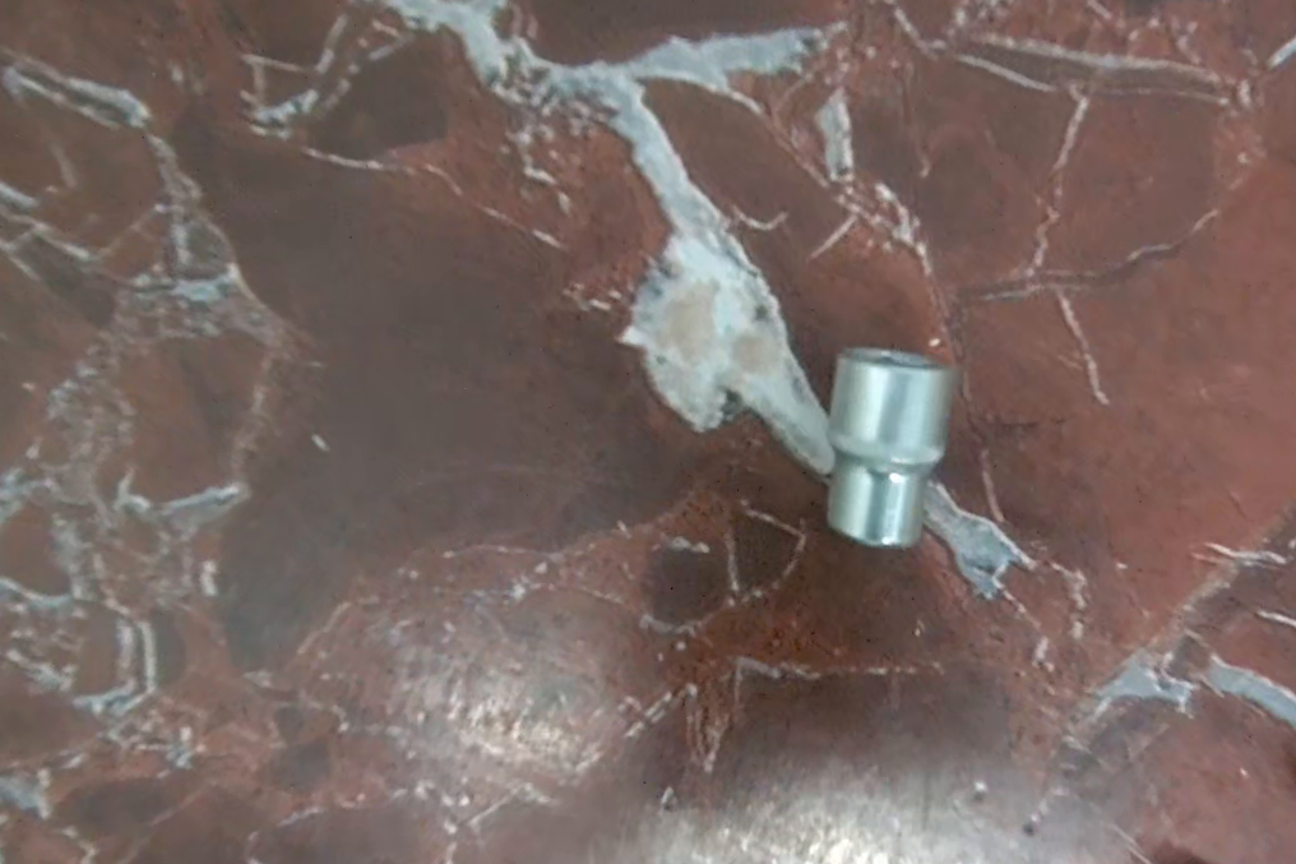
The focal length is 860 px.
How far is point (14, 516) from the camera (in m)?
0.122
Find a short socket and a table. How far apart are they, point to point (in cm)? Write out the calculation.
Short socket: pixel (885, 447), depth ≈ 11.2 cm
Table: pixel (217, 243), depth ≈ 11.9 cm
Offset across the image ≈ 9.5 cm
Depth offset = 11.9 - 11.2 = 0.7 cm
Total distance = √(offset across the image² + depth offset²) = √(9.5² + 0.7²) = 9.5 cm
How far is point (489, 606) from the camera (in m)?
0.125
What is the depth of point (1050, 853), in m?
0.131
